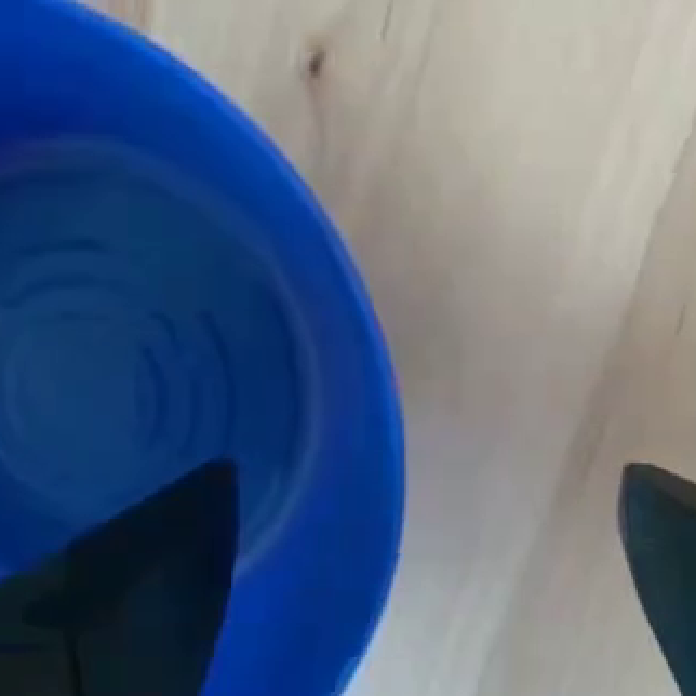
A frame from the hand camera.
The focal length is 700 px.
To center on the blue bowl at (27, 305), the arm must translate left.
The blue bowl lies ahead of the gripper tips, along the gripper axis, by 55 mm.
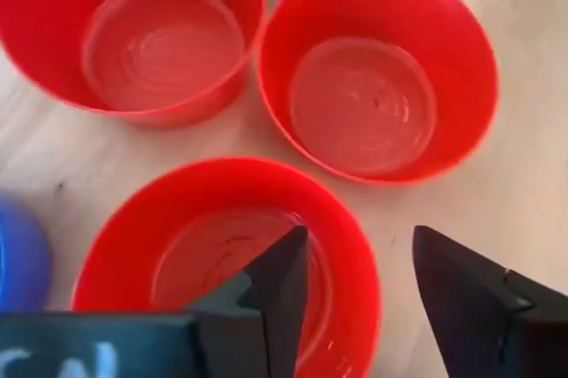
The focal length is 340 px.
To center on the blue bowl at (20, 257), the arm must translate left.
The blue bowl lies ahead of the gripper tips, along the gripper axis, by 37 mm.
